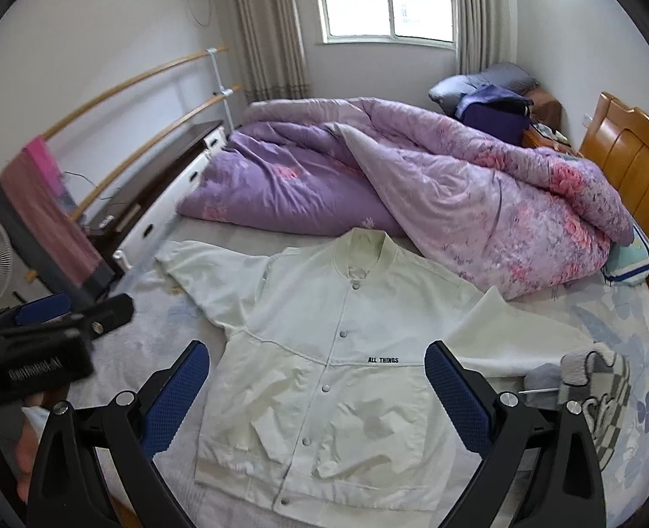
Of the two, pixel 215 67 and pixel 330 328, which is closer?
pixel 330 328

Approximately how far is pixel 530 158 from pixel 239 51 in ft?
9.967

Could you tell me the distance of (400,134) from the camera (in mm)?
1029

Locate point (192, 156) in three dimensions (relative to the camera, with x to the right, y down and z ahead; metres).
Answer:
(-1.006, -0.827, 1.749)

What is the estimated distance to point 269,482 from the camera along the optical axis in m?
0.372

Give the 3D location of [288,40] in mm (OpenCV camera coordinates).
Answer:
(-357, -2343, 2055)

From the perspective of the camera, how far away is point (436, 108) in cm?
238.3

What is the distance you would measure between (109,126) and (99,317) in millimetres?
2039

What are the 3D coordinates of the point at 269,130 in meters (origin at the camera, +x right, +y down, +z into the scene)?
(-0.239, -0.590, 1.057)

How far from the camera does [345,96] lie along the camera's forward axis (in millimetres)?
2547

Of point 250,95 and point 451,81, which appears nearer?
point 451,81

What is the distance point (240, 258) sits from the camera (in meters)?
0.735

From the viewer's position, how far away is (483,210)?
642mm

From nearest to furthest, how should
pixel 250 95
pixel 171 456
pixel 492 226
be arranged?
1. pixel 171 456
2. pixel 492 226
3. pixel 250 95

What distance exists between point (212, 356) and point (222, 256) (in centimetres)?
30.2

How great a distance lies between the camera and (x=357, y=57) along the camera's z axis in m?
2.194

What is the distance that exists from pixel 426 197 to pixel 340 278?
0.326m

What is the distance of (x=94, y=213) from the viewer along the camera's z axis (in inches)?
48.62

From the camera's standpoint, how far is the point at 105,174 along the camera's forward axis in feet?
4.255

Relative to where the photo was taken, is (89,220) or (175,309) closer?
(175,309)

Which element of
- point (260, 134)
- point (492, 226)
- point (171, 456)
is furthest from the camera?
point (260, 134)

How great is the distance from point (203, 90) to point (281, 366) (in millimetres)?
2756

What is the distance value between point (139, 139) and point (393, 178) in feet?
6.378
